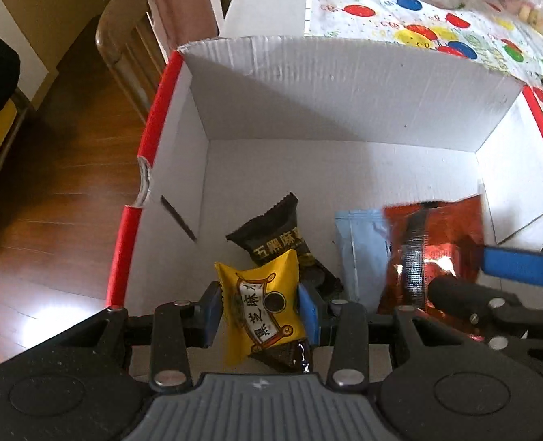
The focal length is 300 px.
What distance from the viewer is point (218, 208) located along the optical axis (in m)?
0.233

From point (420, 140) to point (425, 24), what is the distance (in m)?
0.247

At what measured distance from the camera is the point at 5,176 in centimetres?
111.7

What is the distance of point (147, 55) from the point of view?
1.643 ft

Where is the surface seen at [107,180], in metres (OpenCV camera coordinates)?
(-0.653, -0.158, 1.078)

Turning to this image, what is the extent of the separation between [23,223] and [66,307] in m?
0.483

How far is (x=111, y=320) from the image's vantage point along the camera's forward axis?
0.083 m

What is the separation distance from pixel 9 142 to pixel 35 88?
1.421 ft

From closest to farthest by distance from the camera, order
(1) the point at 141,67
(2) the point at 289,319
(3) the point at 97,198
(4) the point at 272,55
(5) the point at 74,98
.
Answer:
(2) the point at 289,319, (4) the point at 272,55, (1) the point at 141,67, (3) the point at 97,198, (5) the point at 74,98

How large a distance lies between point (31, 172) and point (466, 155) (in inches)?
63.61

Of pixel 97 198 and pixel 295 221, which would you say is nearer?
pixel 295 221

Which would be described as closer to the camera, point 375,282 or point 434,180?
point 375,282

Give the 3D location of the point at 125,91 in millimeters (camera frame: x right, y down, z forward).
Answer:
(-250, -222, 445)

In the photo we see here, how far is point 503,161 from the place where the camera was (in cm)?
19.9

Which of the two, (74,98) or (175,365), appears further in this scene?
(74,98)

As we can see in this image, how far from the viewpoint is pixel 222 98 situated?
21.0 cm

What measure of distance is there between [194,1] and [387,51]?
1.779 feet

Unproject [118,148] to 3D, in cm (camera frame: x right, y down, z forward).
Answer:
(-63.8, -30.0, 112.9)

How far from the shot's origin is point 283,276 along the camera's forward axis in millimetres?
133

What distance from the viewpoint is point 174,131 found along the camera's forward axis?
0.163m

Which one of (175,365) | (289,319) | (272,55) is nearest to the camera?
(175,365)

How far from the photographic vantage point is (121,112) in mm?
1203

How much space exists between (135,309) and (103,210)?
1078 millimetres
